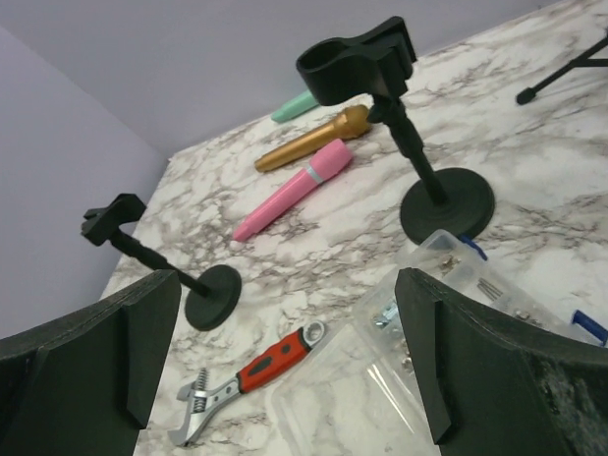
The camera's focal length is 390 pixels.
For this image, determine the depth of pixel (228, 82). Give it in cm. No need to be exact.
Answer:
Approx. 82 cm.
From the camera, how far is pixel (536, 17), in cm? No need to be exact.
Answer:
Approx. 56 cm.
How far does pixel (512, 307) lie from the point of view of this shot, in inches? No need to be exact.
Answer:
Approx. 14 in.
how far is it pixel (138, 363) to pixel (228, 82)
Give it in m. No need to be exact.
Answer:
Approx. 0.79 m.
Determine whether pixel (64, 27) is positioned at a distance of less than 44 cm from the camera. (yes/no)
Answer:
No.
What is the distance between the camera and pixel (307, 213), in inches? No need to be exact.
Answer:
Approx. 24 in.
